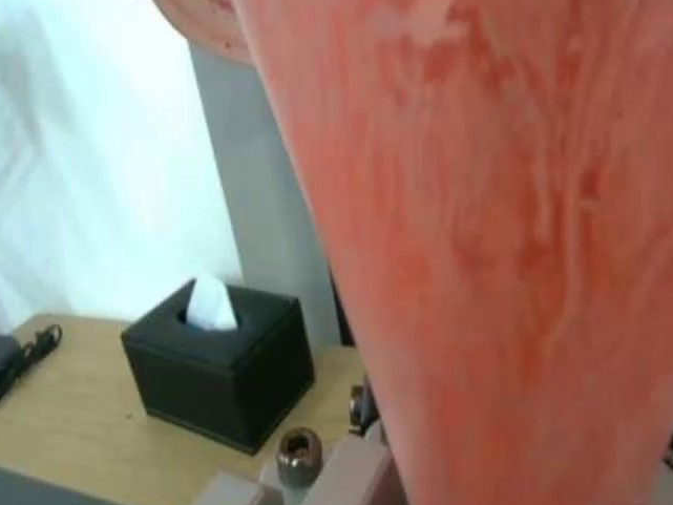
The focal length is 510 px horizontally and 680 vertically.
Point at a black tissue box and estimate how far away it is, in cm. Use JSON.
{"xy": [222, 384], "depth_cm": 55.9}
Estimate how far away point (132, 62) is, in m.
0.689
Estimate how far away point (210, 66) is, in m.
0.676
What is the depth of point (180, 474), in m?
0.583
